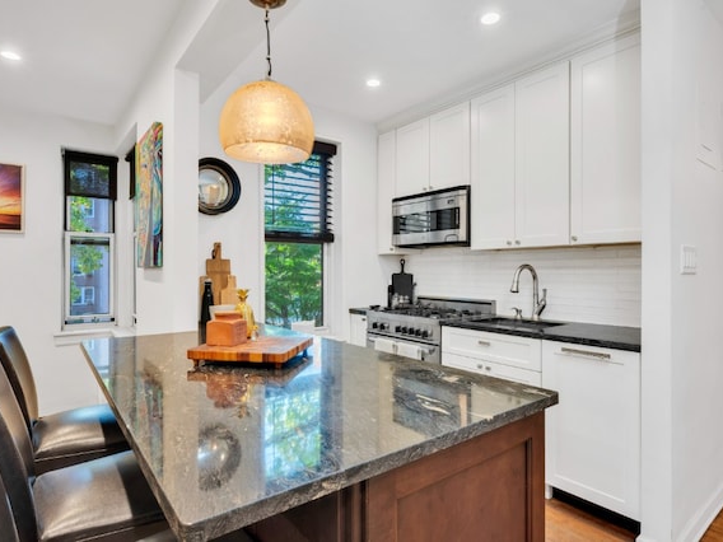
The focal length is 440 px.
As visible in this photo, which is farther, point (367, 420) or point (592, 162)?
point (592, 162)

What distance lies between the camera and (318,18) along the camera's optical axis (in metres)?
2.38

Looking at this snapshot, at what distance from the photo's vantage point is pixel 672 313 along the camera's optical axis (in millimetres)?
1888

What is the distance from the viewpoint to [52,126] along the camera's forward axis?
12.0 feet

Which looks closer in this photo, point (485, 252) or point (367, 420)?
point (367, 420)

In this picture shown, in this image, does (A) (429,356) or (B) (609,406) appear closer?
(B) (609,406)

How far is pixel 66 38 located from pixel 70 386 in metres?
2.78

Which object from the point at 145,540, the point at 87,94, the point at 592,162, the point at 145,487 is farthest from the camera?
the point at 87,94

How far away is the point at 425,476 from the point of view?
0.88m

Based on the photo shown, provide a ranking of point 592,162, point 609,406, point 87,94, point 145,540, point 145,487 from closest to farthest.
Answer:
1. point 145,540
2. point 145,487
3. point 609,406
4. point 592,162
5. point 87,94

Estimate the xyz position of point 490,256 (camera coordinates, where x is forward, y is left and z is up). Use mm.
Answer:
(3487, -1011, 114)

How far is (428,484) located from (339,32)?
2441 millimetres

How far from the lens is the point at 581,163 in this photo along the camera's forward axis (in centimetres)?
267

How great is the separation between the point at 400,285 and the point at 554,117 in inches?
76.5

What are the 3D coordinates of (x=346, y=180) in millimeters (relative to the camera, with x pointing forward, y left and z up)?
(3910, 133, 808)

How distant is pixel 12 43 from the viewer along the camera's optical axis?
8.14 feet

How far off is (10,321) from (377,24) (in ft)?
11.7

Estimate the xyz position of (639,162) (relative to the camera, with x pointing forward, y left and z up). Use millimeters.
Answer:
(2415, -1494, 585)

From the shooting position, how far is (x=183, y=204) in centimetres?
238

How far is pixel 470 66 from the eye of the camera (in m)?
2.99

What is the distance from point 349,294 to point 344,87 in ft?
5.60

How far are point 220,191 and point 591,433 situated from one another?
2.78 meters

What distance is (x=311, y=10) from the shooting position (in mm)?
2304
